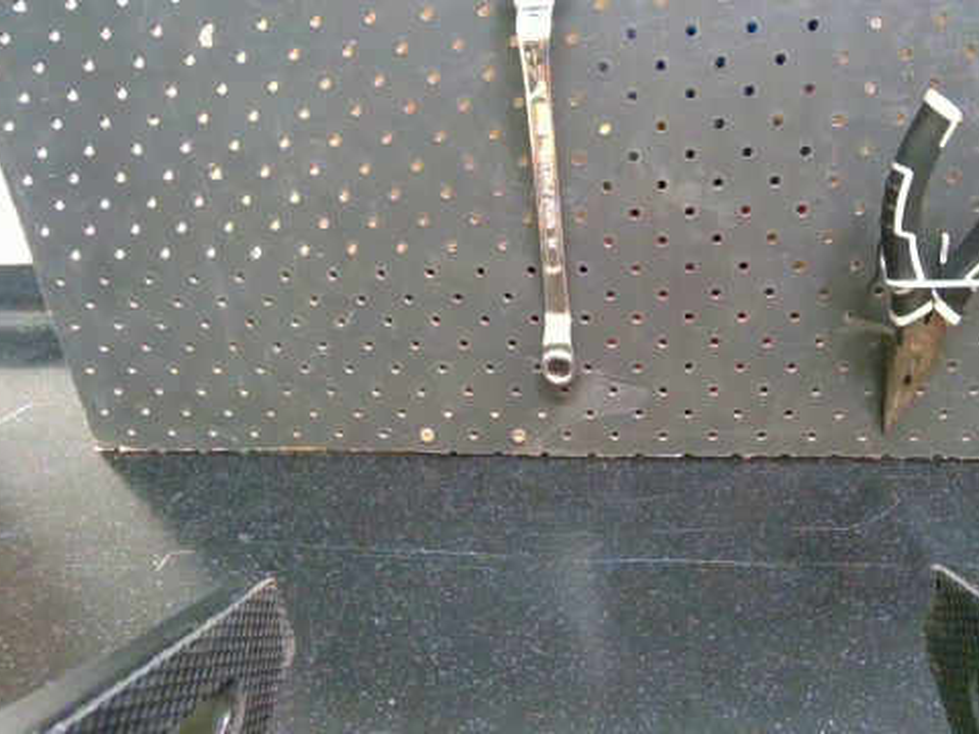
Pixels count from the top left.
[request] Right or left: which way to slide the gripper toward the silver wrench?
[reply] left
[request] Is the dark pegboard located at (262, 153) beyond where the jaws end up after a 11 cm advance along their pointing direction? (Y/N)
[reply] Y
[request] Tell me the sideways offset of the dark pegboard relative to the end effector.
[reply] 17.8 cm to the left
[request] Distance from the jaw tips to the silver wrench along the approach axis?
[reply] 24.1 cm
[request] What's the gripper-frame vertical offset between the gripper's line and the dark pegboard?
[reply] 2.4 cm up
